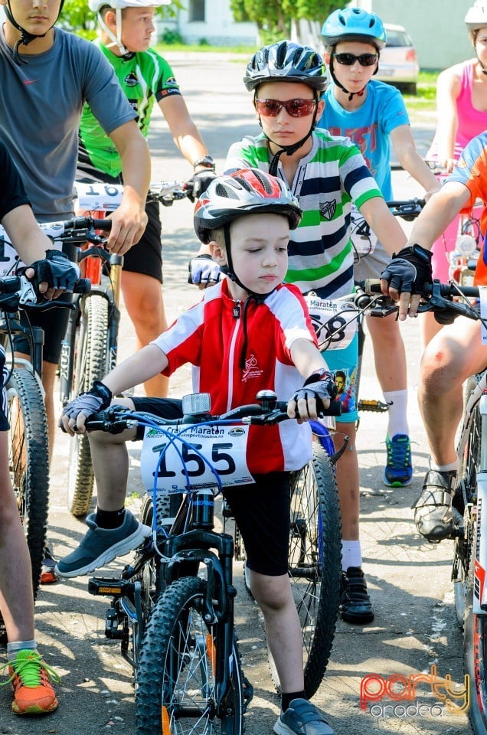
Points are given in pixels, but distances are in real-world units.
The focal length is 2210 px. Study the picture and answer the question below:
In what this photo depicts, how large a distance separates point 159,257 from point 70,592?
10.9 feet

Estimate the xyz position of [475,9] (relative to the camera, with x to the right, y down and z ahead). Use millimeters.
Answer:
(1401, -2165, 13376)

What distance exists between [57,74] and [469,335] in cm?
219

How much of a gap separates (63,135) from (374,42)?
247cm

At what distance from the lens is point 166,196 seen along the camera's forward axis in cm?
1131

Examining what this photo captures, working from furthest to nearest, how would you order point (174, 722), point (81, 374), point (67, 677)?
1. point (81, 374)
2. point (67, 677)
3. point (174, 722)

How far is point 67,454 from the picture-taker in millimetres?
12825

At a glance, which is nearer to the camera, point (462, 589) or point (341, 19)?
point (462, 589)

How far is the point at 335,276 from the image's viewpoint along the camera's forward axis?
29.8 feet

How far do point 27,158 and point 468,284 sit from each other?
4700 mm

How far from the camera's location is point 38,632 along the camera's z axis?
8814 mm

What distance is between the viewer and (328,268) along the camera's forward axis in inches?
356

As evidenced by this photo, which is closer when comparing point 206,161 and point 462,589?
point 462,589

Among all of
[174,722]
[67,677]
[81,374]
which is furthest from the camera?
[81,374]

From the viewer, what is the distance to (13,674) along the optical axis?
7703 millimetres

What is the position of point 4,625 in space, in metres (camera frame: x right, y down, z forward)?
(-0.88, 0.96, 8.18)

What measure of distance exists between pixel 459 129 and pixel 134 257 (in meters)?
3.44

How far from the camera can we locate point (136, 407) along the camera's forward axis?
6.77 metres

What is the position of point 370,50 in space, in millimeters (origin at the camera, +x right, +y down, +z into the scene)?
(653, -1636, 11402)

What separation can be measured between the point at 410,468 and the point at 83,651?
4.04m

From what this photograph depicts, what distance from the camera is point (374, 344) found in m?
12.3

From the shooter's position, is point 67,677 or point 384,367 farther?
point 384,367

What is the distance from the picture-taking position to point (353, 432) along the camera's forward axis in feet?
30.7
